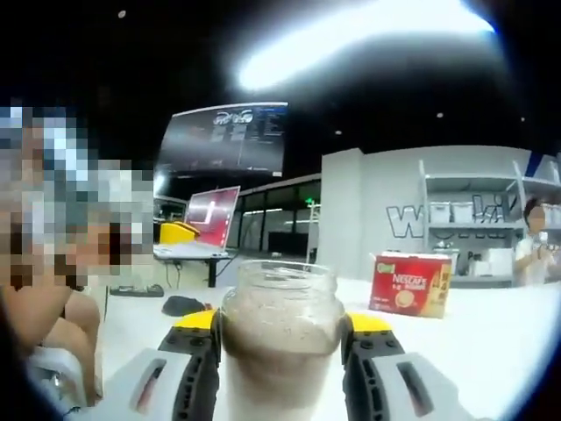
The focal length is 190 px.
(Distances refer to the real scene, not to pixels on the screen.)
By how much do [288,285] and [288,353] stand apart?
0.03m

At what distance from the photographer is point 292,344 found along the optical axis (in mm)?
69

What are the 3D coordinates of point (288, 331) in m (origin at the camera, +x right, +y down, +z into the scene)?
(0.003, 0.046, 0.072)

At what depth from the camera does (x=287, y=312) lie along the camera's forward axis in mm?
77

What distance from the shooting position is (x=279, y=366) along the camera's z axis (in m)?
0.07

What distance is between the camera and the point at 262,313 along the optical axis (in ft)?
0.25

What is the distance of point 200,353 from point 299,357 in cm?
4.3

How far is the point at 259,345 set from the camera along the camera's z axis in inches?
2.72

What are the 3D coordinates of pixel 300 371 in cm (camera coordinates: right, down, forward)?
(0.9, 6.9, 6.8)

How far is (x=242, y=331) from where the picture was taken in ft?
0.24

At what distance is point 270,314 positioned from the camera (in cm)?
7.7

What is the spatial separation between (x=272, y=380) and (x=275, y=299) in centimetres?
4.4

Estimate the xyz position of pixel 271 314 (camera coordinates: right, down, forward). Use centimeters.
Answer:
(-0.5, 4.0, 7.7)

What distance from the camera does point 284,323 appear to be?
74 mm

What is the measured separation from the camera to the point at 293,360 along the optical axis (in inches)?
2.66
